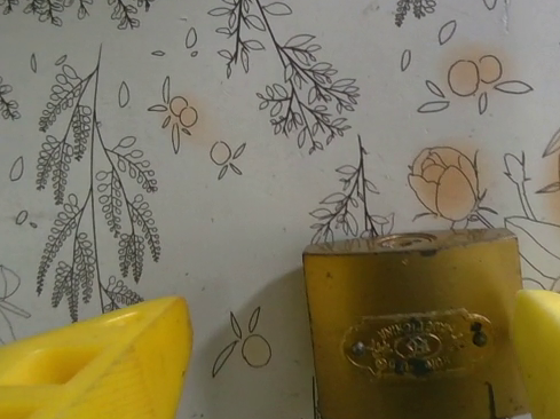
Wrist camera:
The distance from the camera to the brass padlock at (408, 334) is 9 cm.
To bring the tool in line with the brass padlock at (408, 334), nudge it right.
